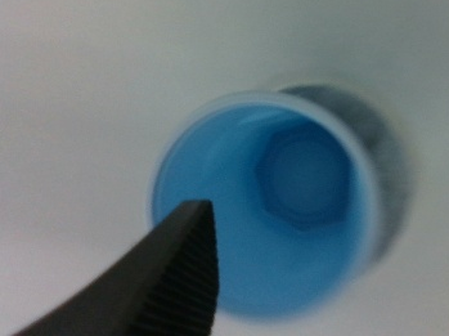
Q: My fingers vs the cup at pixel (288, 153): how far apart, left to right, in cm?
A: Maybe 1.9 cm left.
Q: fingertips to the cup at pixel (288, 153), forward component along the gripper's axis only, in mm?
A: 126 mm.
